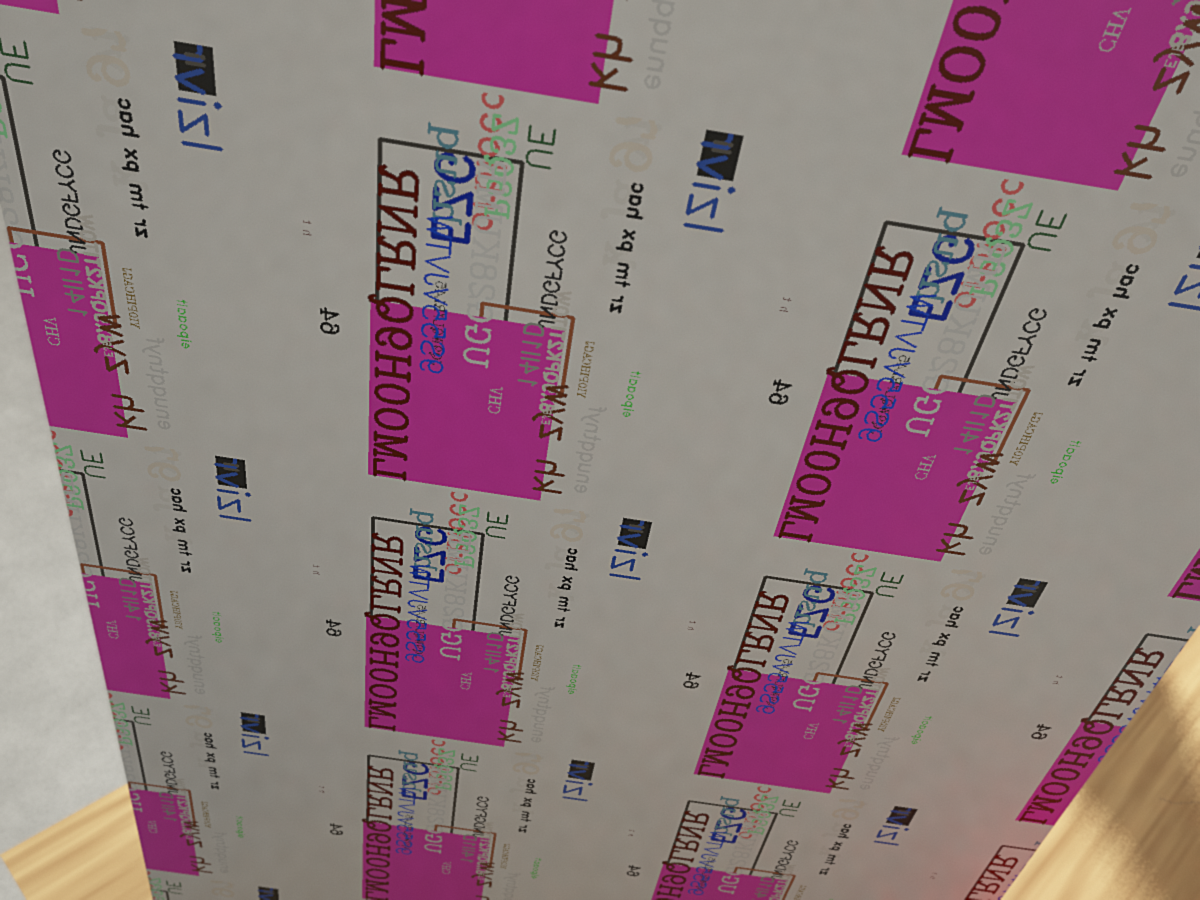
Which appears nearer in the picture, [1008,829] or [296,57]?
[296,57]

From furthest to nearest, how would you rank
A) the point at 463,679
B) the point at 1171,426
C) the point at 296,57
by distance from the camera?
the point at 463,679 → the point at 1171,426 → the point at 296,57

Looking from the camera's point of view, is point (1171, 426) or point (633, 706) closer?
point (1171, 426)

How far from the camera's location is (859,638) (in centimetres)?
19.0

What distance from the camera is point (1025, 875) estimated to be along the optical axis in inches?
13.23

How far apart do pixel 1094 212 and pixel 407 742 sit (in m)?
0.155

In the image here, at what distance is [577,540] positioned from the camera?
0.180 metres

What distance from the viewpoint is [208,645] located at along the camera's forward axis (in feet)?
0.664

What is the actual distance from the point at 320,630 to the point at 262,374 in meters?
0.056

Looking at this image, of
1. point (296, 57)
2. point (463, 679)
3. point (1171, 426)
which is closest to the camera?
point (296, 57)

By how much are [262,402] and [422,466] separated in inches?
1.02

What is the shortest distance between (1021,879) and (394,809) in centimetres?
20.9

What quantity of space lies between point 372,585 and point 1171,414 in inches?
5.08

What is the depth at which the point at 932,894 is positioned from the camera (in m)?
0.238

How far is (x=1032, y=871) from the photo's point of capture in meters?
0.338

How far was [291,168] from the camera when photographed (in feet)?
0.465

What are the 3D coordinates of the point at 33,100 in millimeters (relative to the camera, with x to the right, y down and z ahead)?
(-72, -44, 138)

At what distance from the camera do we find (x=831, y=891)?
0.240 m

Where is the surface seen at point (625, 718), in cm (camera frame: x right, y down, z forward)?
(0.5, 5.1, 20.8)

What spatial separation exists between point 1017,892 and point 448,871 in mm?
186

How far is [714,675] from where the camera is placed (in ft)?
0.650

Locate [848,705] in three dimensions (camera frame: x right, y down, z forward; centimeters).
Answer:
(4.6, 4.7, 20.1)

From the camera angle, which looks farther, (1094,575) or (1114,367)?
(1094,575)
